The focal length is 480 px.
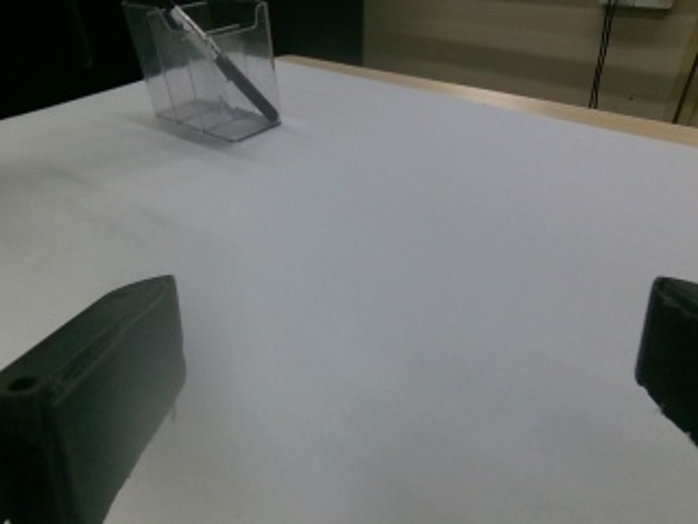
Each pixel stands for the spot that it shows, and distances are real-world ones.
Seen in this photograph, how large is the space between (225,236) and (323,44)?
1.15 metres

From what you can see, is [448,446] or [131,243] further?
[131,243]

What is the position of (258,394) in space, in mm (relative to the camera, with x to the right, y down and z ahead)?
(-37, 55, 198)

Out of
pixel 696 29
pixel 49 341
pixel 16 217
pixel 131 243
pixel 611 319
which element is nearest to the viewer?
pixel 49 341

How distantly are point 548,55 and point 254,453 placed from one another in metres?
1.50

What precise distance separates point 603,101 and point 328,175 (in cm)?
130.8

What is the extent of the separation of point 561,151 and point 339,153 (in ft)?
0.57

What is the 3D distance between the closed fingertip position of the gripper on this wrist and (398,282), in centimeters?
13.8

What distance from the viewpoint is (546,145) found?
372 mm

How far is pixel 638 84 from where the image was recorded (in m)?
1.27

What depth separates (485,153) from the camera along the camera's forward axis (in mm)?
364

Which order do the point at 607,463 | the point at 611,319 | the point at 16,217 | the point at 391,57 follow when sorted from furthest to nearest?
the point at 391,57 > the point at 16,217 > the point at 611,319 > the point at 607,463

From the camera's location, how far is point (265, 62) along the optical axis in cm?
39.7

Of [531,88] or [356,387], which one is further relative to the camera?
[531,88]

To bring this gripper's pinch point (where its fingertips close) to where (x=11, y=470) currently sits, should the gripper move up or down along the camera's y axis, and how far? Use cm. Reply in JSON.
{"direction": "down", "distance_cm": 1.9}

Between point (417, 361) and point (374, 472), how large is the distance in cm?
5.4

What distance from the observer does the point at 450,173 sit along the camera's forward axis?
1.121 feet

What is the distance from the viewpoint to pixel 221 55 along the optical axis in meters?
0.37

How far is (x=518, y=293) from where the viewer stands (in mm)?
236

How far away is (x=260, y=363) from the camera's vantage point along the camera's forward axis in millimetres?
212

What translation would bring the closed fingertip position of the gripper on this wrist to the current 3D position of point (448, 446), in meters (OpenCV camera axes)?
(0.024, 0.062, 0.061)

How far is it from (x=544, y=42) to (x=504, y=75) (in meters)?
0.15

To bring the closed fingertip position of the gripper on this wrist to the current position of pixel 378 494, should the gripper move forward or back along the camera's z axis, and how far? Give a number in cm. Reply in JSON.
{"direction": "forward", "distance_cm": 4.9}

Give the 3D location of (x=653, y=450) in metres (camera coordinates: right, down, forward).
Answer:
(0.109, 0.068, 0.165)

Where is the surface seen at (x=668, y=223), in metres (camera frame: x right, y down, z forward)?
(0.191, -0.023, 0.275)

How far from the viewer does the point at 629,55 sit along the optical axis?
1246mm

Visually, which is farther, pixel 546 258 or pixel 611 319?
pixel 546 258
